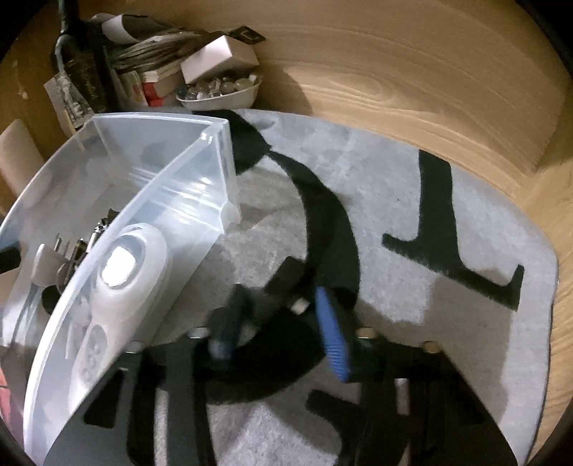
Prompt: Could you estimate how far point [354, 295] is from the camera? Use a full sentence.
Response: In camera coordinates, point [354, 295] has a depth of 12.4 centimeters.

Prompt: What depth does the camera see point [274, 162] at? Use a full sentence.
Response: Seen from the camera, point [274, 162] lies at a depth of 18.7 centimeters.

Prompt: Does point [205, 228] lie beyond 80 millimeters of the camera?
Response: Yep.

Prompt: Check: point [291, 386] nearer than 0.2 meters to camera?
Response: Yep.

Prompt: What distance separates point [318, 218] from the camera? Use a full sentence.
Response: Point [318, 218] appears at a camera distance of 15.4 centimeters.

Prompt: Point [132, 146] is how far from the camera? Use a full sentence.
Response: The range from the camera to point [132, 146] is 13.5 centimeters.

